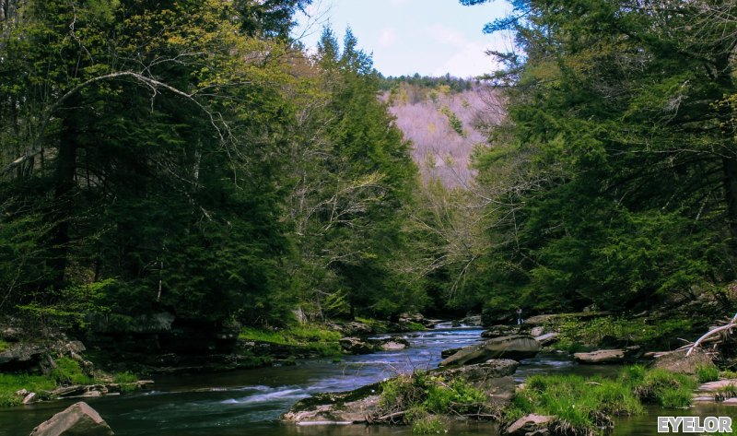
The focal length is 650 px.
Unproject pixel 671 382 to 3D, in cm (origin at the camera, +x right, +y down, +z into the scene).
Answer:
(452, 246, 975)

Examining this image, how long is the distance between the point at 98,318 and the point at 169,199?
3569 mm

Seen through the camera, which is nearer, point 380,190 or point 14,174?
point 14,174

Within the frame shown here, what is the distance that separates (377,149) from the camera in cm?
3928

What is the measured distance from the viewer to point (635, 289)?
14812 mm

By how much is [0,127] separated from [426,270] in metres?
21.0

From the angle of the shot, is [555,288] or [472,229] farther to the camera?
[472,229]

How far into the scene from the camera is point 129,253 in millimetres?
16562

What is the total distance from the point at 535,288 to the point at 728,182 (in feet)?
43.2

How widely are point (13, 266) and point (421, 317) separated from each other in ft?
107

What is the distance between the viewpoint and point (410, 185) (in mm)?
45844

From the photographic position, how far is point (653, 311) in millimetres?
19766

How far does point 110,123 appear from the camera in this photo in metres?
16.2

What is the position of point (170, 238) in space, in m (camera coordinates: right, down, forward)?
(-5.12, 0.52, 16.91)

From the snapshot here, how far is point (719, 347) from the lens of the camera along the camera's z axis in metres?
12.0

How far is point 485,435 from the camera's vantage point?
27.2 feet

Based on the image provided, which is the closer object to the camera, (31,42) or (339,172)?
(31,42)

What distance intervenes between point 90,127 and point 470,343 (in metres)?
14.5

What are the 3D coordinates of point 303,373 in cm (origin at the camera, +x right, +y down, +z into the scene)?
(-163, 391, 1642)

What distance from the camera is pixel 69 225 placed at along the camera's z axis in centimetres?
1675

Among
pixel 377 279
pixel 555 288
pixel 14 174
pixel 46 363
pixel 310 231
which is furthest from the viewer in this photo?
pixel 377 279

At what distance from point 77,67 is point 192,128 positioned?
365 centimetres

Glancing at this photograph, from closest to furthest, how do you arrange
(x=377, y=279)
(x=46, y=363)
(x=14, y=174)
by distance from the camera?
(x=46, y=363), (x=14, y=174), (x=377, y=279)
